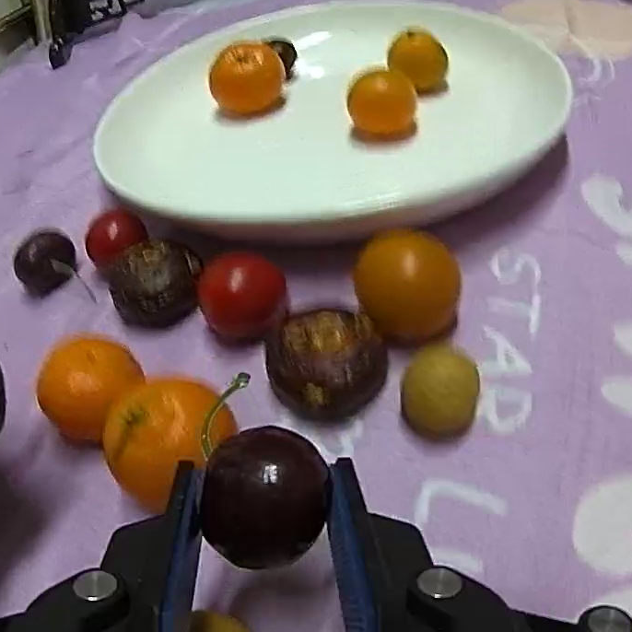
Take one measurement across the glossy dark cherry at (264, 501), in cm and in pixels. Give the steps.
Real size ~ 3.0 cm
Edges: (255, 569), (275, 425)
Size in pixels = sqrt((275 - 255)**2 + (569 - 425)**2) = 145 px
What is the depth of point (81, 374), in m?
0.18
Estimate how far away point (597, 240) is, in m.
0.20
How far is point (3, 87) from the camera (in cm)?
53.7
